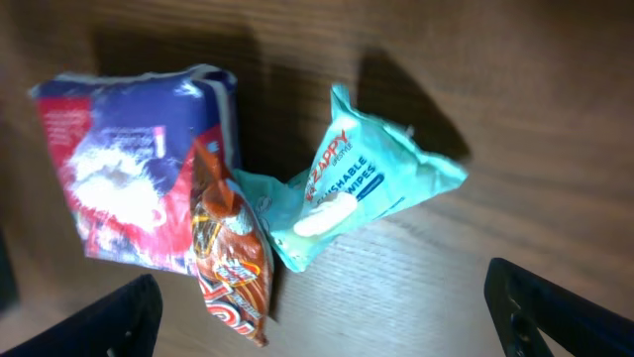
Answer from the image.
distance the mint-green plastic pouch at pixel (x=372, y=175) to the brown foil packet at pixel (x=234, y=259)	9.1 cm.
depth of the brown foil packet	18.2 cm.
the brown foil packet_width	4.1 cm.
